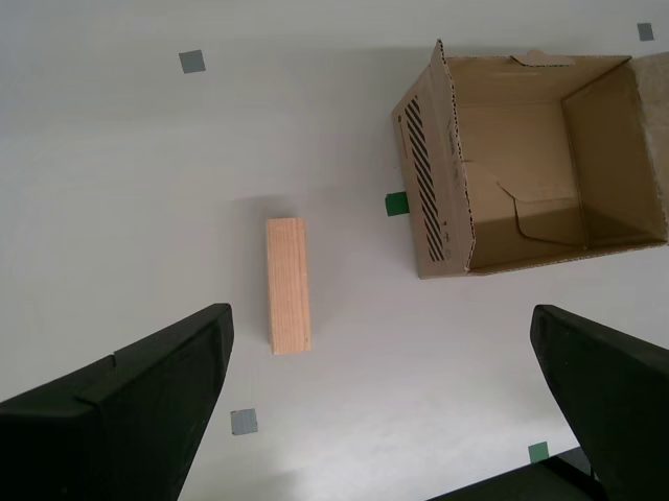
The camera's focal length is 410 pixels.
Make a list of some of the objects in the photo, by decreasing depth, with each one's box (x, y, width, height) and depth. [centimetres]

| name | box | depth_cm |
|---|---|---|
| gray tape square | [638, 23, 16, 19] | 55.7 |
| open cardboard box | [393, 41, 276, 237] | 51.1 |
| green tape square | [528, 442, 21, 21] | 48.5 |
| green tape square | [385, 192, 25, 25] | 47.2 |
| gray tape square | [179, 50, 27, 23] | 43.6 |
| gray tape square | [231, 409, 27, 26] | 41.6 |
| wooden block | [268, 218, 44, 136] | 38.3 |

